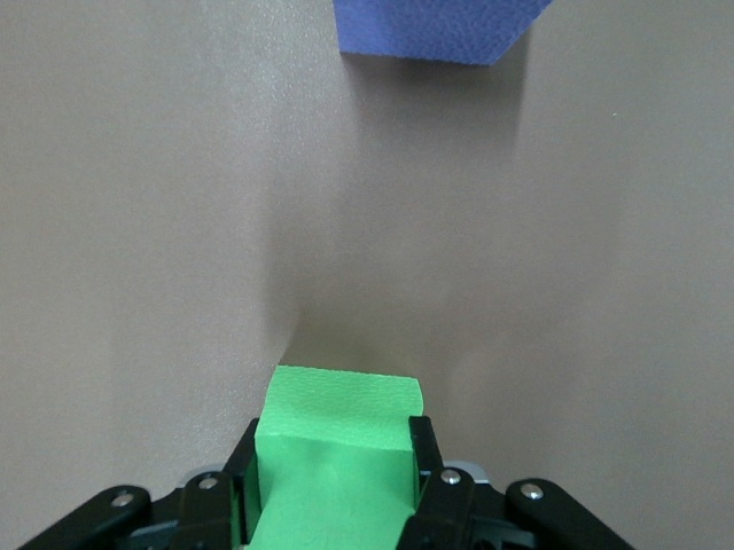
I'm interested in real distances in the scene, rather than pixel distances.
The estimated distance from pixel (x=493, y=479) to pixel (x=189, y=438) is 14 cm.
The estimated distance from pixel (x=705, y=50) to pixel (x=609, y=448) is 17 cm.
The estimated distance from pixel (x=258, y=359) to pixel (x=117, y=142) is 10 cm.
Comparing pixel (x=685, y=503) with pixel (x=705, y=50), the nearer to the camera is pixel (x=705, y=50).
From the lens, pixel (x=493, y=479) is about 20 cm away.
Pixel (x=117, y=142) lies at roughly 17 cm from the camera.
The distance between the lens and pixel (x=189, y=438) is 19 cm.
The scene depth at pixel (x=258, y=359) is 19 cm.
